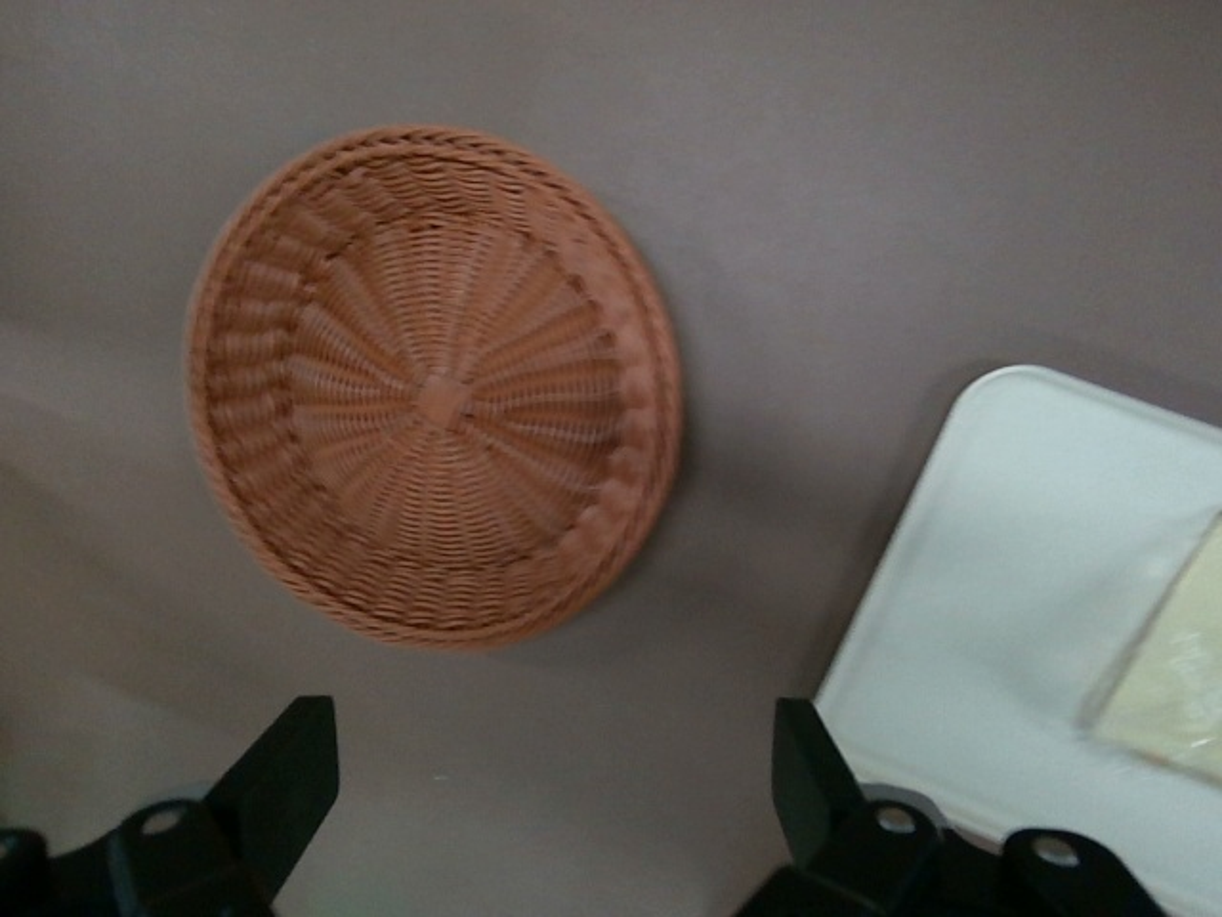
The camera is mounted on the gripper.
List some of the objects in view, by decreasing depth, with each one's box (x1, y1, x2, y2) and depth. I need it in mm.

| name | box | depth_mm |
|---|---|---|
| brown wicker basket | [187, 126, 682, 648] | 455 |
| pale yellow wrapped item | [1092, 518, 1222, 783] | 417 |
| white plastic tray | [817, 367, 1222, 917] | 408 |

